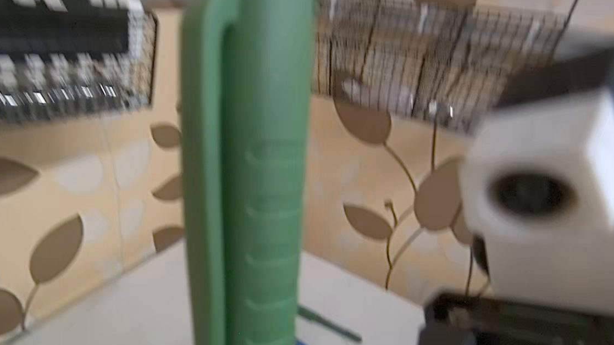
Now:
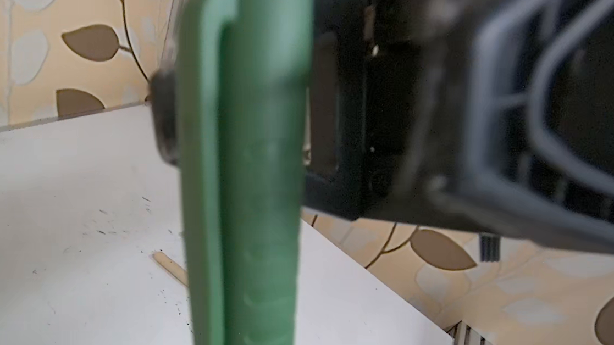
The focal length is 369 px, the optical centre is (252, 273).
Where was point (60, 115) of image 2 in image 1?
[157, 249]
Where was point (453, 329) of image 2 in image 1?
out of view
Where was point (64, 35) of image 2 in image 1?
[152, 192]
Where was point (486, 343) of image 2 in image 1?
out of view
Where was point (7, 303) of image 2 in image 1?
out of view
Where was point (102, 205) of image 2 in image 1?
hidden
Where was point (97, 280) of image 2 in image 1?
out of view
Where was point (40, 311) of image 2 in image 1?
out of view
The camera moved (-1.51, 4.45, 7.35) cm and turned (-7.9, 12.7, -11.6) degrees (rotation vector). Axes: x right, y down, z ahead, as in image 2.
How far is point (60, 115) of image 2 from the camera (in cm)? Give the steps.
Same point in image 1: (157, 249)
Lens distortion: small, but non-square pixels can throw off triangulation
Estimated depth ≈ 61.9 cm
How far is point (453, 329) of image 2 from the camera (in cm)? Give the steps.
Same point in image 1: out of view, so can't triangulate
Estimated depth ≈ 67.8 cm
